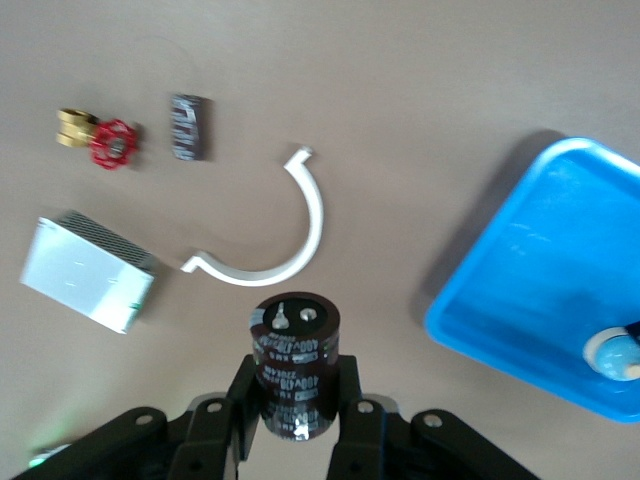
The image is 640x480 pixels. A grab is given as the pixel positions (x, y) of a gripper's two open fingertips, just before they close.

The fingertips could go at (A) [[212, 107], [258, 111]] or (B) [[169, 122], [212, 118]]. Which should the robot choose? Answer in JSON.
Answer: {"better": "B", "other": "misses"}

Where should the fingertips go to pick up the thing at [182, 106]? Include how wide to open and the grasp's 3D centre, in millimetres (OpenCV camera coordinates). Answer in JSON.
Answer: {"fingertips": [[169, 126], [214, 130]], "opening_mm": 47, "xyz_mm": [-135, -119, 397]}

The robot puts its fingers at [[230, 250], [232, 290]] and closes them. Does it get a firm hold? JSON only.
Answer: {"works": false, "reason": "off_balance"}

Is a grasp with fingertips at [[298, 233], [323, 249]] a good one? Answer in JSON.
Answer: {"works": true}

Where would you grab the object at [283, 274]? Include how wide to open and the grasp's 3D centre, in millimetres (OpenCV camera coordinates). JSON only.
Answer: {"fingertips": [[286, 248], [308, 269]], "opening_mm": 35, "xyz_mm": [-29, 17, 450]}

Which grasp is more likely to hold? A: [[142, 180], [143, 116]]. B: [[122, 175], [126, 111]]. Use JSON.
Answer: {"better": "B", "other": "misses"}

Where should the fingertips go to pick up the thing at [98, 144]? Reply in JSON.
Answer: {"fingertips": [[115, 177], [119, 105]]}

